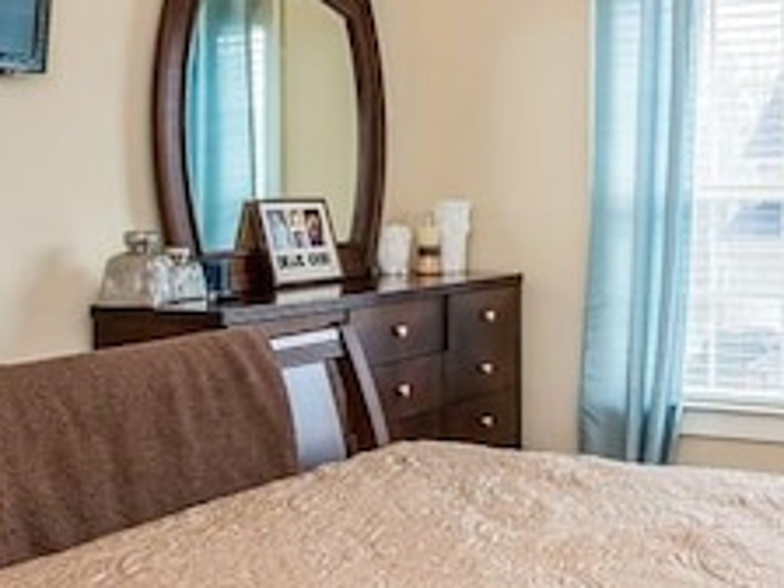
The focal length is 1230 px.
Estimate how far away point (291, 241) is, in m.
3.795
